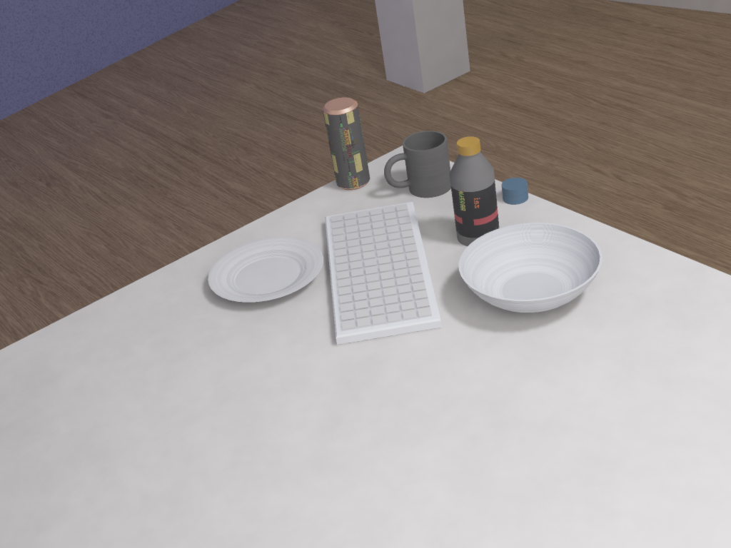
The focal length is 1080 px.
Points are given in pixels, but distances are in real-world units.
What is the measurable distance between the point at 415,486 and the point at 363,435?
0.102m

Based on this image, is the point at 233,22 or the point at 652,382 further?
the point at 233,22

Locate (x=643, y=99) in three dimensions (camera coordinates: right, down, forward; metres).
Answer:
(0.955, -0.600, 3.696)

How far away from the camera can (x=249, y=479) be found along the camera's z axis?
1144 mm

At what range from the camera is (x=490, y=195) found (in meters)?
1.426

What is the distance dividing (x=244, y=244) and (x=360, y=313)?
0.266m

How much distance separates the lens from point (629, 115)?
3.613 metres

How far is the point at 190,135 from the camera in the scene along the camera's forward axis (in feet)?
13.164

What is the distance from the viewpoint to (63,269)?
3318 mm

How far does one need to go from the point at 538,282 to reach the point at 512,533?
1.365ft

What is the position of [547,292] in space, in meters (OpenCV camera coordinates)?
(0.227, 0.024, 1.340)

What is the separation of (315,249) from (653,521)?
642mm

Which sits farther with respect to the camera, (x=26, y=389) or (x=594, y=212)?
(x=594, y=212)

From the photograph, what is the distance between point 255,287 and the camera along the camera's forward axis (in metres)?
1.452

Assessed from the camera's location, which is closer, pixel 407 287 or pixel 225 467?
pixel 225 467

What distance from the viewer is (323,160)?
3.676m

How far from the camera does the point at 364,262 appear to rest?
1.438 metres
